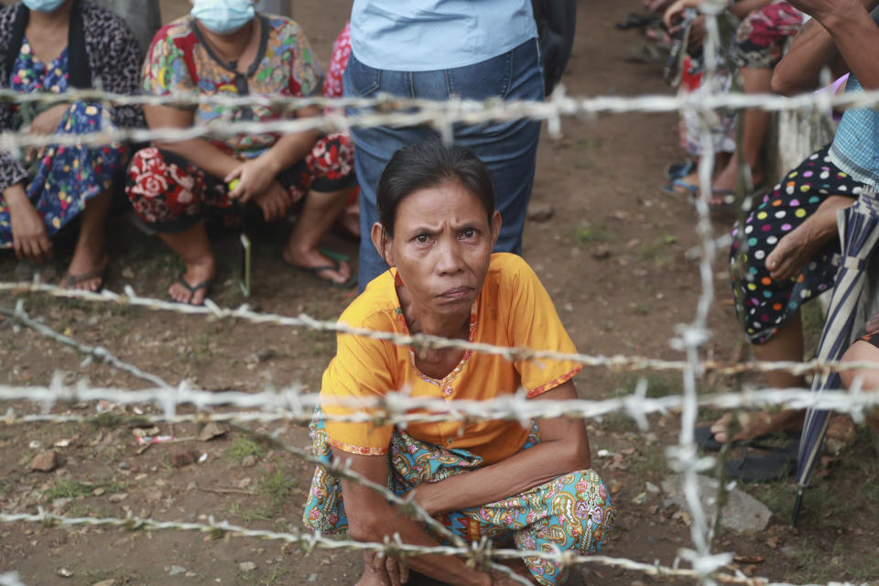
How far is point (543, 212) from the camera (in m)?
4.715
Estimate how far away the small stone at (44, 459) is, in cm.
293.2
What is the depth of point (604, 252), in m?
4.379
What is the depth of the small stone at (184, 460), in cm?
298.4
